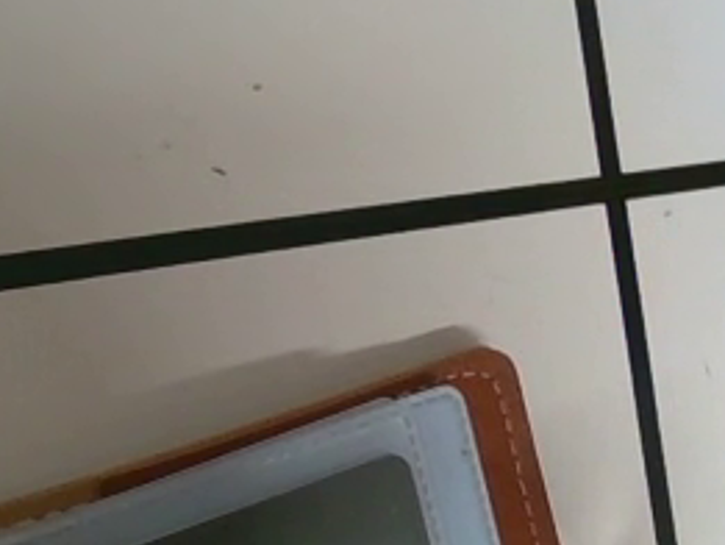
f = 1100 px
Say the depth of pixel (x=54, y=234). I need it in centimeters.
about 12.6 centimetres

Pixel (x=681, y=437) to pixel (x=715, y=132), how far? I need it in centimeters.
about 4.8 centimetres

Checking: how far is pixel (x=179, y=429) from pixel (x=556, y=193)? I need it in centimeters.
about 6.5 centimetres

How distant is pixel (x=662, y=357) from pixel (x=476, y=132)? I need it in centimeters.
about 4.6 centimetres

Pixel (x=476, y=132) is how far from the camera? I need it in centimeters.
about 15.4 centimetres

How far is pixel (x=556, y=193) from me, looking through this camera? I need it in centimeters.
about 16.0 centimetres

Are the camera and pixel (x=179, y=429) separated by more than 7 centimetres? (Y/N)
Y

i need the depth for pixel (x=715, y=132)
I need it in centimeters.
about 17.5 centimetres

